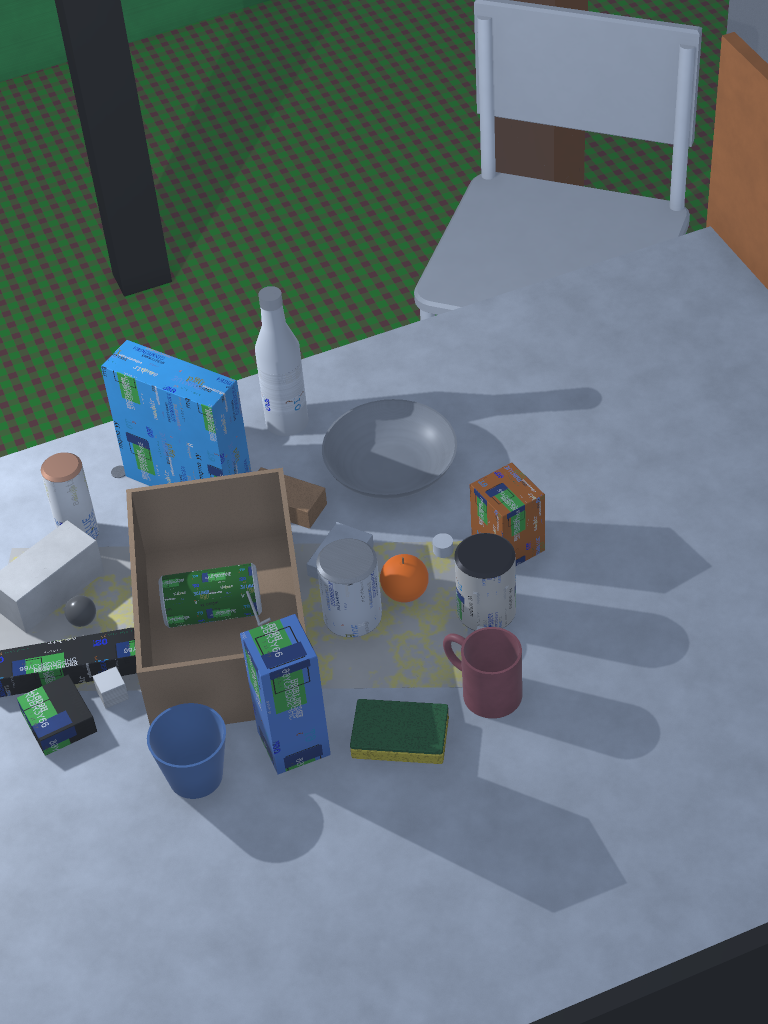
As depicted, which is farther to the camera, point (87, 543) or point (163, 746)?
point (87, 543)

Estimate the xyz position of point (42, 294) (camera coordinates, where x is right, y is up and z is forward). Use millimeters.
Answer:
(-777, 495, 4272)

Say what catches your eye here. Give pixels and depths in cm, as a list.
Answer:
- can (485, 581): 226.1 cm
- mug (489, 670): 228.7 cm

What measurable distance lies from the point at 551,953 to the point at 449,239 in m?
1.856

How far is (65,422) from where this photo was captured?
397.6cm

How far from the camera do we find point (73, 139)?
15.356 feet

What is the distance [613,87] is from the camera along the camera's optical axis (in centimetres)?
347.3

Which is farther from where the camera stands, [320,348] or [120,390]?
[320,348]

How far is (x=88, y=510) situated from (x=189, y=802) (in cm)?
45.1

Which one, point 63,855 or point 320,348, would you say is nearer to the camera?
point 63,855

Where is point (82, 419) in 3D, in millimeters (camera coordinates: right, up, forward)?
(-639, 196, 3980)

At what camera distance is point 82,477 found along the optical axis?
2.400 metres

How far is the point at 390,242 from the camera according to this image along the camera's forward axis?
4326mm

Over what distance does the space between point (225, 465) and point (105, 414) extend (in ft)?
5.278

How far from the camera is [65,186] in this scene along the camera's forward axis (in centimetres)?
454.9

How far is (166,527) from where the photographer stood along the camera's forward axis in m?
2.427

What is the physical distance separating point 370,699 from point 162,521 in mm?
384

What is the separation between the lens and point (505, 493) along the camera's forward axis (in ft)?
7.716
